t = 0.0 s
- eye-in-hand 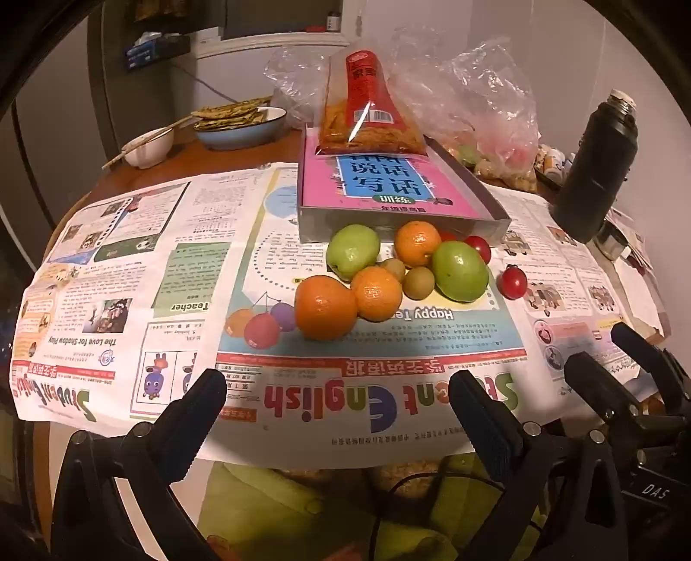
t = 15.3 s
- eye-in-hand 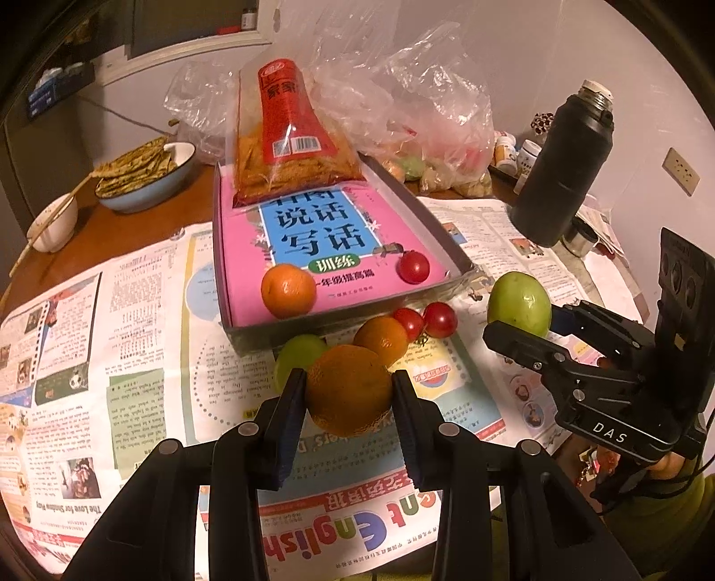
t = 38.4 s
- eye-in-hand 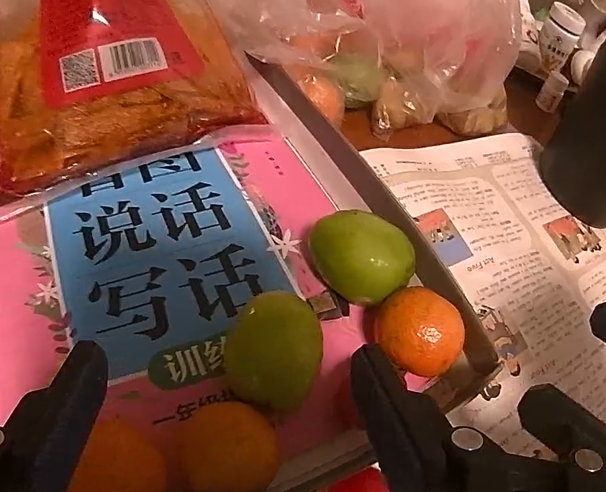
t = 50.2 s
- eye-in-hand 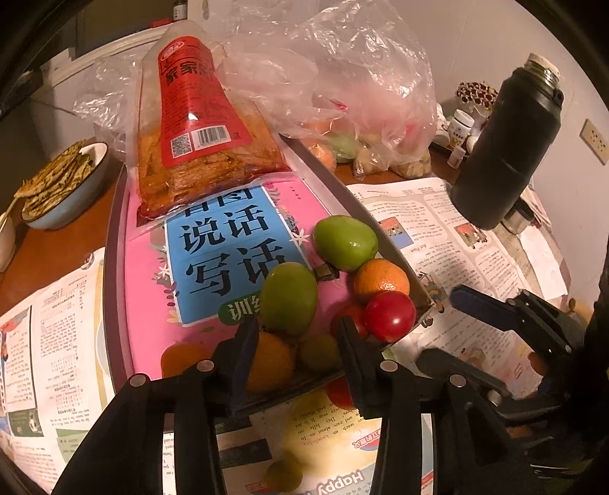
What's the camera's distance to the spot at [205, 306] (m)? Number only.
0.165

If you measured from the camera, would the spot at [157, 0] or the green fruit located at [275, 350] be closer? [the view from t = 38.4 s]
green fruit located at [275, 350]

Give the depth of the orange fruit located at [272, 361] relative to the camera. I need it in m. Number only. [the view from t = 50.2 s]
0.121

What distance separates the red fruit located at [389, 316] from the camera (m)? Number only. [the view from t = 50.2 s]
0.123

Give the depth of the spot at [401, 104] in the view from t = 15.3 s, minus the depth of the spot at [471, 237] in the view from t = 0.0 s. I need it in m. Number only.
0.064

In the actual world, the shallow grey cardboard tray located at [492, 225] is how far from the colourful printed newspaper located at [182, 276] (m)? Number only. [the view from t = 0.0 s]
0.305

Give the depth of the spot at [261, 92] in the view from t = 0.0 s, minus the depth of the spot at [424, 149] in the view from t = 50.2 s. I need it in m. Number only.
0.719

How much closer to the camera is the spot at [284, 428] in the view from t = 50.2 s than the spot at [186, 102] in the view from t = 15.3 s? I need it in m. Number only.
0.160

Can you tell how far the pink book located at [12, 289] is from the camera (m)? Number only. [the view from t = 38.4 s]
0.184

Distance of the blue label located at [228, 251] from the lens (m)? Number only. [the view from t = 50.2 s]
0.196

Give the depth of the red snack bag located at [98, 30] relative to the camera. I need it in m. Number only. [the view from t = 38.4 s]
0.201

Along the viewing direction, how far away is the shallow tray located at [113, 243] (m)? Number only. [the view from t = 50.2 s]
0.165

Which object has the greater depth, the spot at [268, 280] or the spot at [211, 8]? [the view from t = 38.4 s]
spot at [211, 8]

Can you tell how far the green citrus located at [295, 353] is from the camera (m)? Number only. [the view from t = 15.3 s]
0.173

